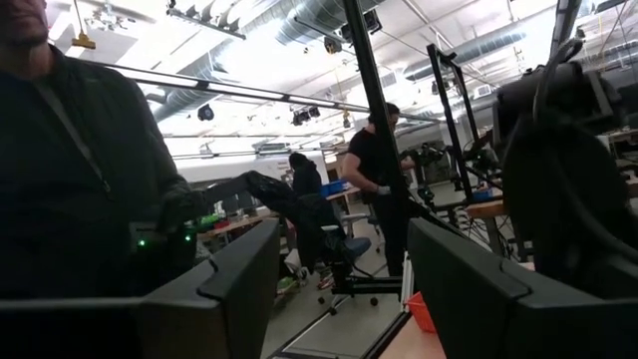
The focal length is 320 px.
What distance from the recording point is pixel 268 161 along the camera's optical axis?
17.610ft

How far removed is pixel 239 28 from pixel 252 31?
120 millimetres

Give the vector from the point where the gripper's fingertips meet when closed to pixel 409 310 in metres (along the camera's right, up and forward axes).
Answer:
(0.189, -0.270, 0.591)

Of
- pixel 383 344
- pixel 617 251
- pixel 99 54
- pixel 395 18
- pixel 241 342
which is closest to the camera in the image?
pixel 241 342

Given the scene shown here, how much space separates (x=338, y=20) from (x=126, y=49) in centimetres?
195.1

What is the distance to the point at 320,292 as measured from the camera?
362.7cm

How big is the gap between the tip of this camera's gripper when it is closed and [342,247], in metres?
0.894

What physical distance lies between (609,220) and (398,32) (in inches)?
173.17

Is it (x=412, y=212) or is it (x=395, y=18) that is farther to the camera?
(x=395, y=18)

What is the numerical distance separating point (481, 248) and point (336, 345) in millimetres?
2675

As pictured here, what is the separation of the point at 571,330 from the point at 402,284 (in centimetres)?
84.7

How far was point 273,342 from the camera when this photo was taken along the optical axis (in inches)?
108.43

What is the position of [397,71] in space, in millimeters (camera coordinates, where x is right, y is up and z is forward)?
(1259, 1676, 5104)

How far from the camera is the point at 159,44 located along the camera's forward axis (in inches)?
114.12

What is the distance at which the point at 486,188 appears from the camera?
208.4 centimetres

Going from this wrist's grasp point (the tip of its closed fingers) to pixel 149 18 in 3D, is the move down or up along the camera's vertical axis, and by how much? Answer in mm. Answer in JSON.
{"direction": "up", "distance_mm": 1431}

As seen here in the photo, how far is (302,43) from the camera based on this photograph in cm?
341.1

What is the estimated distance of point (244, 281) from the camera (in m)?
0.069

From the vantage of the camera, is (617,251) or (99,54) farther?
(99,54)

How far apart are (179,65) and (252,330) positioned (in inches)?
147.08

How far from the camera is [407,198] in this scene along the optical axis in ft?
2.642

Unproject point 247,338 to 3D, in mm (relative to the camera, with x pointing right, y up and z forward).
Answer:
(-16, -37, 73)

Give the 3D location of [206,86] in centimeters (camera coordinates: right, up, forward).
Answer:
(-112.8, 92.9, 329.3)

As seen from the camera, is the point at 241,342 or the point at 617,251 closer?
the point at 241,342

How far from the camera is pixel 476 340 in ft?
0.231

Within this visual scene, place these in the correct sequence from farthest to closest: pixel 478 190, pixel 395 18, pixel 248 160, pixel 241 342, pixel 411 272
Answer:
pixel 248 160 > pixel 395 18 > pixel 478 190 > pixel 411 272 > pixel 241 342

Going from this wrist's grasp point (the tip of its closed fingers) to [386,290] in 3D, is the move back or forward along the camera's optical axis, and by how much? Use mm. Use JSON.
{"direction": "forward", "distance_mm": 755}
